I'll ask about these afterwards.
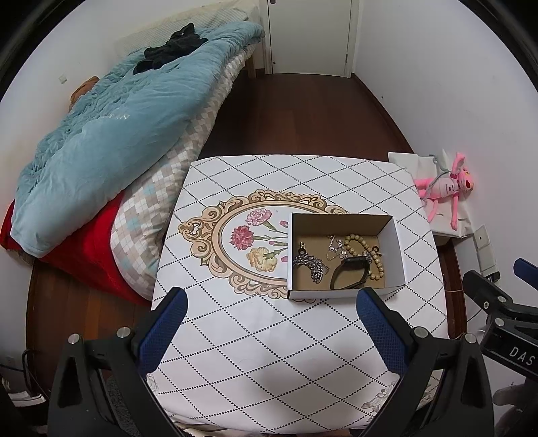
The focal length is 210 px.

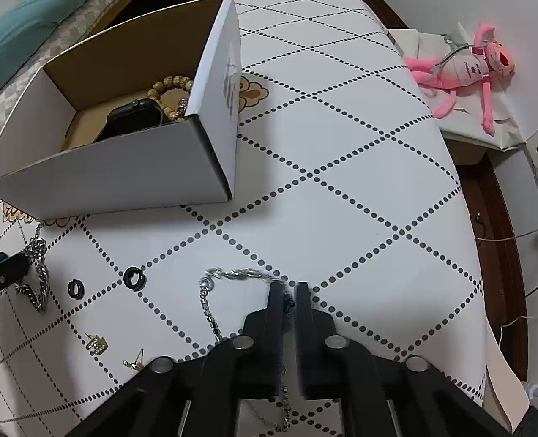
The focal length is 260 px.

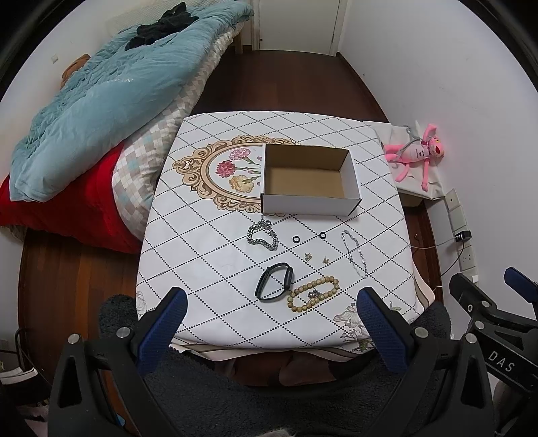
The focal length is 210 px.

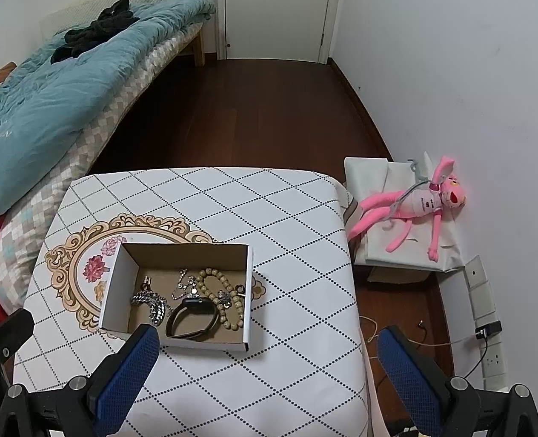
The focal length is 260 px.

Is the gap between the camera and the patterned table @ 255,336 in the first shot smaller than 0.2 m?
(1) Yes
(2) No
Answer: 2
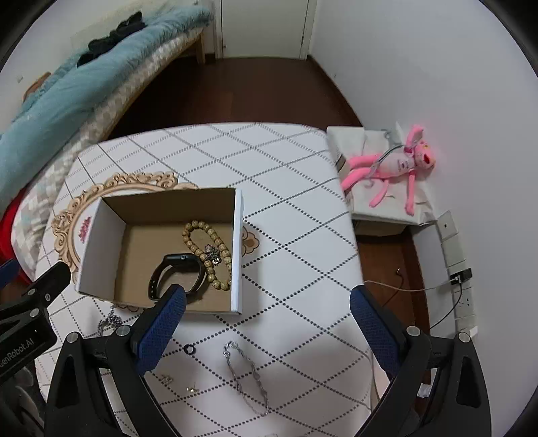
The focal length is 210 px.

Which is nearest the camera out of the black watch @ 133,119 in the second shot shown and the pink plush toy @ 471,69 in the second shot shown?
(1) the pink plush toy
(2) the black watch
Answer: 2
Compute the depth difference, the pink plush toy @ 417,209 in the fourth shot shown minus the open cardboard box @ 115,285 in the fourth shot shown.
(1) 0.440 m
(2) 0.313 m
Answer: 1
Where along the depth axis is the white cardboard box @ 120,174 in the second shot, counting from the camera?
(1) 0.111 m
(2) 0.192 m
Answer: 1
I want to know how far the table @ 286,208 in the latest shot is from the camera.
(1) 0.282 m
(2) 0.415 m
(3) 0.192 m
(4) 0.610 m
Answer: 1
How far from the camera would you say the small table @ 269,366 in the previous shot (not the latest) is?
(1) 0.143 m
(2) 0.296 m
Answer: 2
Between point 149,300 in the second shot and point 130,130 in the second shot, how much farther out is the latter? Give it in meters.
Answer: 0.021 m
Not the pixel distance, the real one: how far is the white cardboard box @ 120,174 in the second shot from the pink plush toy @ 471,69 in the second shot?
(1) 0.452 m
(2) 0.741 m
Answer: 2
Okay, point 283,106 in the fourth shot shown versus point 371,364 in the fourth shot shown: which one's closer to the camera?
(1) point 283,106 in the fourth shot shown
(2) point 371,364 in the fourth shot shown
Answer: 2
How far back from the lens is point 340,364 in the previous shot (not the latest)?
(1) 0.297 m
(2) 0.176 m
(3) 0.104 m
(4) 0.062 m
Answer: 1
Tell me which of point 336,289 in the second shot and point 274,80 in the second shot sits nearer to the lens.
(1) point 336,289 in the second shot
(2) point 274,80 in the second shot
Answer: 1
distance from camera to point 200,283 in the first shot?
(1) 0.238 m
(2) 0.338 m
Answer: 2
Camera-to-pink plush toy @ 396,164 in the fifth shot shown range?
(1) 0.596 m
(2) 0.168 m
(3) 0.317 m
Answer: 1
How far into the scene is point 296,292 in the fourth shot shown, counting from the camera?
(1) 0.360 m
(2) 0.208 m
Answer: 1
